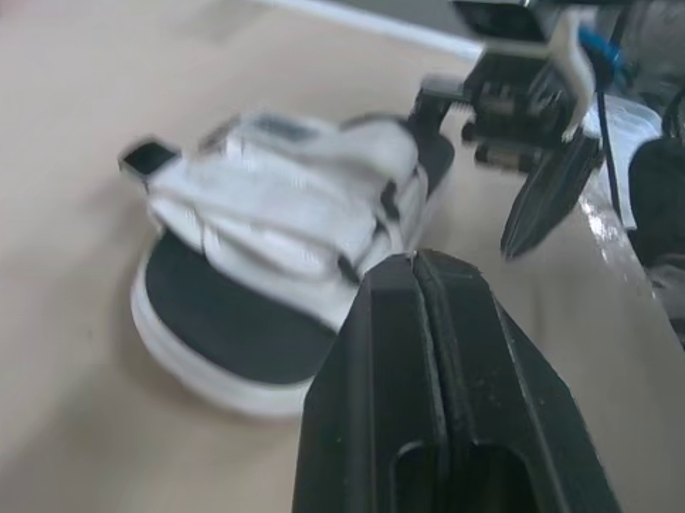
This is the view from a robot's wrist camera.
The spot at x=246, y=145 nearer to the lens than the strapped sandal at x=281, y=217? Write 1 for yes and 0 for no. 0
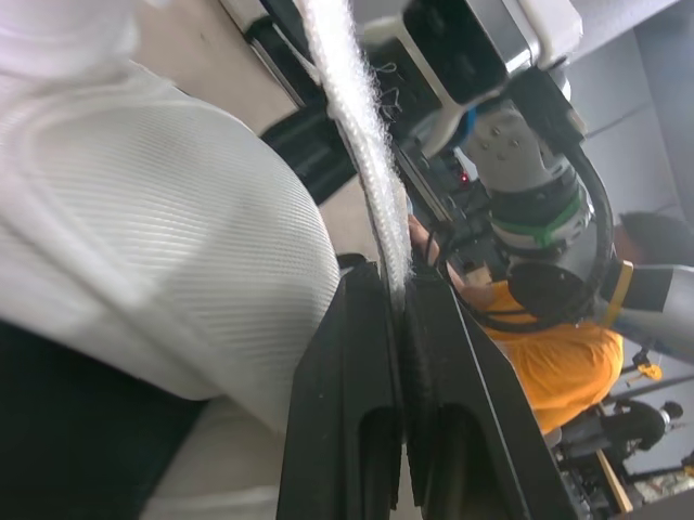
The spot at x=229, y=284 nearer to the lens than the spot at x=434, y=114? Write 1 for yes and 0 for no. 1
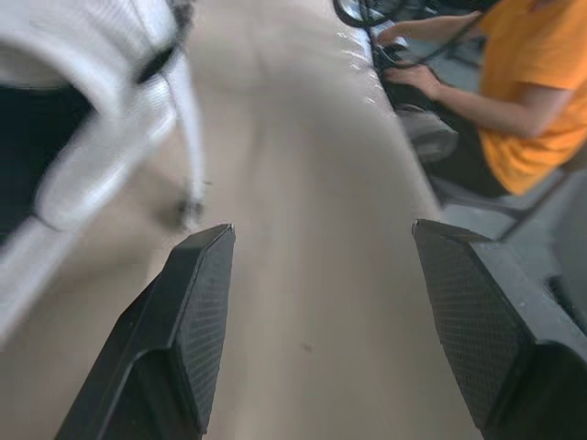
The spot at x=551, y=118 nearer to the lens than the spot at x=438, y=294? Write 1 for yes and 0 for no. 0
